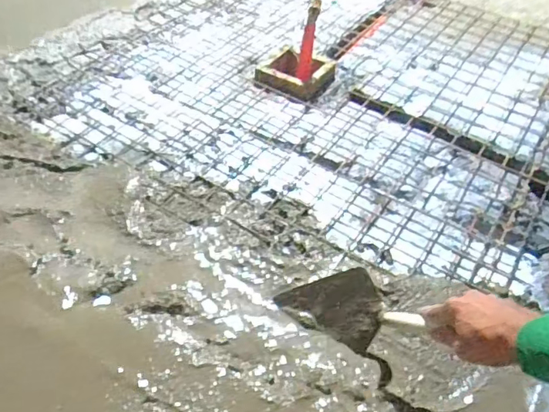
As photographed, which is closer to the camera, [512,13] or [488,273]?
[488,273]

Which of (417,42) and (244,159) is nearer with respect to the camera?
(244,159)

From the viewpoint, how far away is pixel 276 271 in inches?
32.96

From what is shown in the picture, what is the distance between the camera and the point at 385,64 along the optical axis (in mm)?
1342

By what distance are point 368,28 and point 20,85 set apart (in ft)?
3.120

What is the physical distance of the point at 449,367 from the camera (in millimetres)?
730

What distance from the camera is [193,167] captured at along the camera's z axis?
102.2cm

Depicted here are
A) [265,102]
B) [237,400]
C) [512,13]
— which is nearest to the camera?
[237,400]

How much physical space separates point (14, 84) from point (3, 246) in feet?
1.737

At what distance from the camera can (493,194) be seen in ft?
3.322

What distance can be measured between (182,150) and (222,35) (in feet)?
1.657

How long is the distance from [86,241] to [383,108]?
0.728 m

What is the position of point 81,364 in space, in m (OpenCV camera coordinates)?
(-0.253, 0.208, 0.664)

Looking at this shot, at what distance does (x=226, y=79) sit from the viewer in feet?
4.087

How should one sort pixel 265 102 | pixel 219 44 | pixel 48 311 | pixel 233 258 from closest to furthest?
pixel 48 311, pixel 233 258, pixel 265 102, pixel 219 44

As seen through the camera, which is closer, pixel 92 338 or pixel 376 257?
pixel 92 338

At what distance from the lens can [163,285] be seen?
0.797 metres

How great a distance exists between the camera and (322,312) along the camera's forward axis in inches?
29.67

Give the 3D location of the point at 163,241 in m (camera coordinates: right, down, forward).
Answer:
(-0.189, 0.060, 0.867)

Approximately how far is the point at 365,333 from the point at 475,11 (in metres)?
1.299

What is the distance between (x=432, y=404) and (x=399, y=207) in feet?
1.305

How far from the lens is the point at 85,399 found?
634mm

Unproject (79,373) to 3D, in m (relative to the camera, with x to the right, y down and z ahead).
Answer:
(-0.251, 0.217, 0.655)
